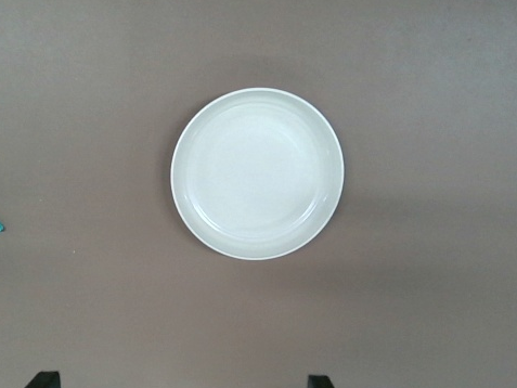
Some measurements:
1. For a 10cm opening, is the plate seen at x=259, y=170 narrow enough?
no
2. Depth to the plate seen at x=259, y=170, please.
49.5cm
